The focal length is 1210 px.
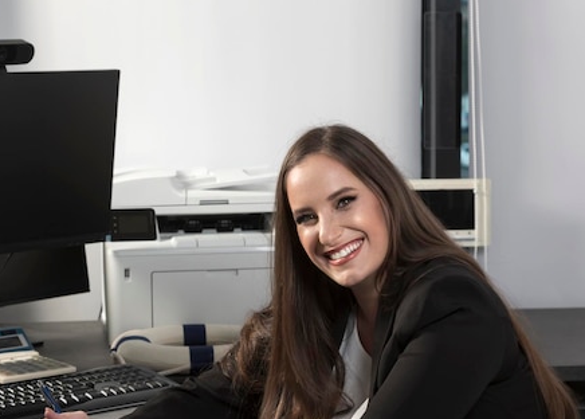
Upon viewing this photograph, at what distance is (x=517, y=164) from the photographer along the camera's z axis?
338 cm

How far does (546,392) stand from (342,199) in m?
0.45

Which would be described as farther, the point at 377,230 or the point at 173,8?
the point at 173,8

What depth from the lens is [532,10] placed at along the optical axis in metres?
3.35

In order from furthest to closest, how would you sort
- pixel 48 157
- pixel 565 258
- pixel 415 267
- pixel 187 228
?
pixel 565 258 > pixel 187 228 > pixel 48 157 > pixel 415 267

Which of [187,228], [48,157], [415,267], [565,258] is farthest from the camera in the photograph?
[565,258]

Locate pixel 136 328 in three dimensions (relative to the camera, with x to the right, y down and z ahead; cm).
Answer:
(-36, 27, 275)

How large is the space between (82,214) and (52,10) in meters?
0.96

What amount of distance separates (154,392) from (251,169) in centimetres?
116

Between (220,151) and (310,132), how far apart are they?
1.29 metres

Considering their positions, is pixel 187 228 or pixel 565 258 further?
pixel 565 258

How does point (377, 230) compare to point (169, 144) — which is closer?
point (377, 230)

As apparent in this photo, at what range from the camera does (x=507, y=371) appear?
185 cm

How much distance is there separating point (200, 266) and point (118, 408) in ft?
2.48

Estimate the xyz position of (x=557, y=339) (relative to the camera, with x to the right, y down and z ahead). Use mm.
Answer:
(637, 311, 2887)

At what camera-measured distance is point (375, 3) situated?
3.31 meters

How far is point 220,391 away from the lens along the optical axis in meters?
2.02

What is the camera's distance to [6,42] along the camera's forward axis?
2.55m

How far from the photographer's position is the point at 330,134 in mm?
1970

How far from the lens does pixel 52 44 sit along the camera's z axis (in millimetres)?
3179

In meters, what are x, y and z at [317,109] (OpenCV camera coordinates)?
(0.07, -0.27, 3.30)

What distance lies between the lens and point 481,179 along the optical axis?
3.26 metres

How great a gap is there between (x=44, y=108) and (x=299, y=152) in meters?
0.59
